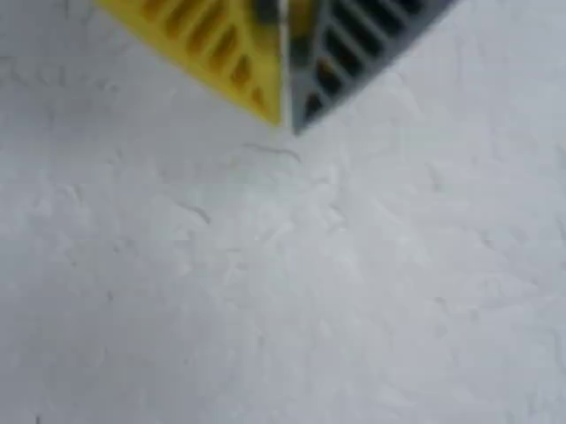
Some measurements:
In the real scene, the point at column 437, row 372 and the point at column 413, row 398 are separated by 1.4 cm, point to point.
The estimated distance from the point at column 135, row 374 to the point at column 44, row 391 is 3.5 cm.
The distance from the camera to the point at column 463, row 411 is 14.9 cm.
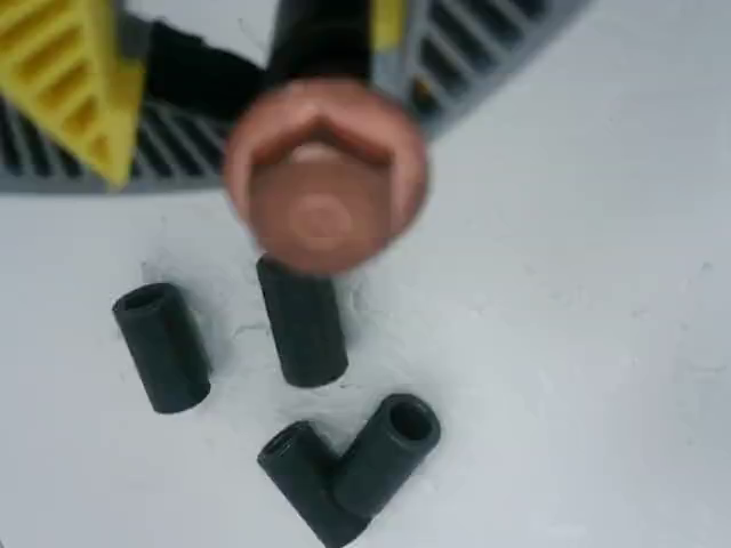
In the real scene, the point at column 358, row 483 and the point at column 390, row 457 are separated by 1.7 cm, point to point.
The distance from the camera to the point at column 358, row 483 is 20.7 cm.
